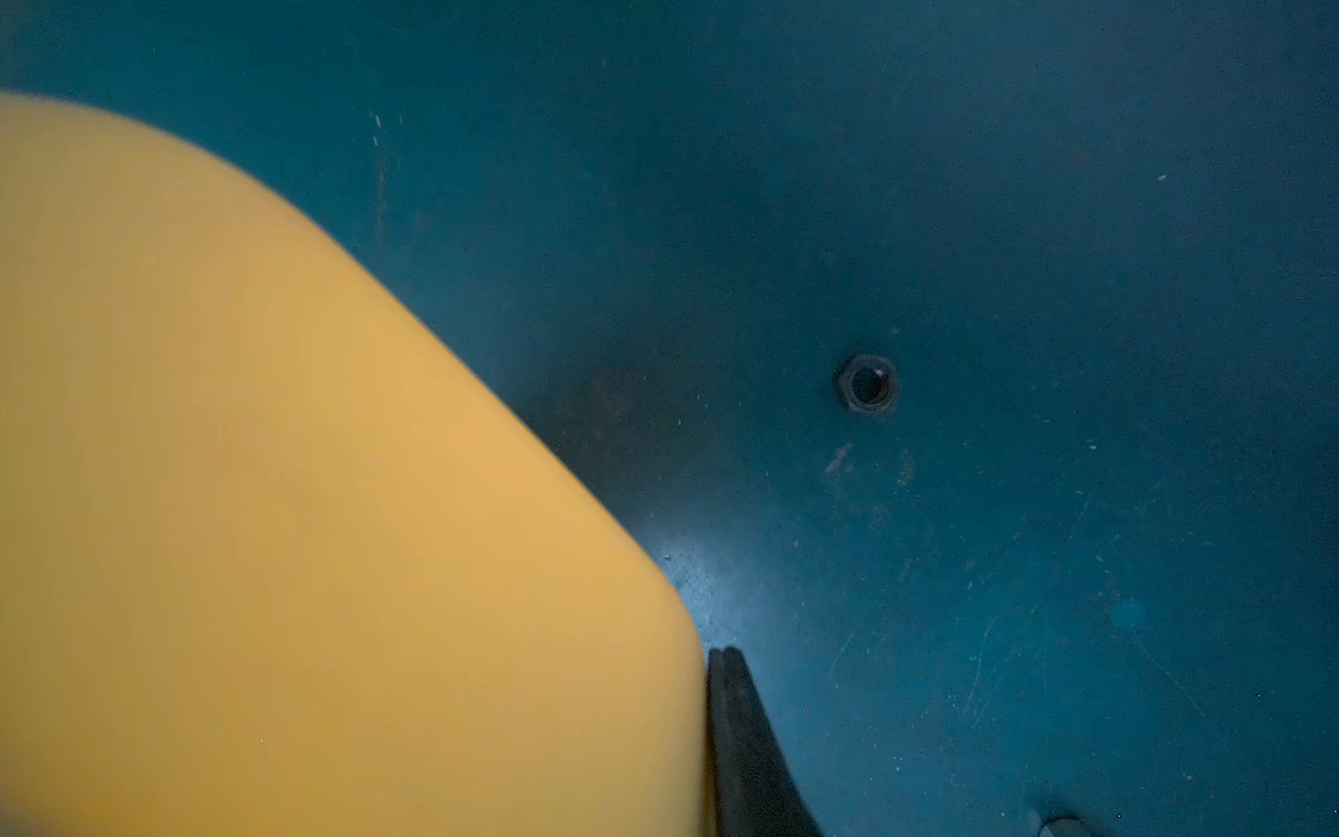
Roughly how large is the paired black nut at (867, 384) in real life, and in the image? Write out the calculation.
Actual size: about 2.7 cm
Endpoints: (837, 384), (899, 384)
Apparent size = 899 - 837 = 62 px
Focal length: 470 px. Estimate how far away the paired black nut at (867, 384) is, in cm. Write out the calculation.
Distance from the camera = focal length * actual size / apparent size = 470 * 2.7 / 62 = 20.5 cm
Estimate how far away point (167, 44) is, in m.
0.26
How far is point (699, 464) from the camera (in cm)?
22.7
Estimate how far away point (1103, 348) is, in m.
0.20
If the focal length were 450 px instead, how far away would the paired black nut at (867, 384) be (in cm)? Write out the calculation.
Distance from the camera = focal length * actual size / apparent size = 450 * 2.7 / 62 = 19.6 cm
